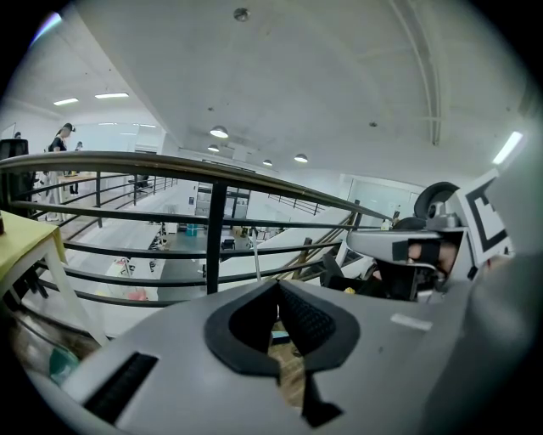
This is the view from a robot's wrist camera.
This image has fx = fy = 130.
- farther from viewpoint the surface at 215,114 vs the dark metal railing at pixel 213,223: surface at 215,114
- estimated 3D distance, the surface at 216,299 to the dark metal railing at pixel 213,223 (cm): 51.2
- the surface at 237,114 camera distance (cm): 327.0
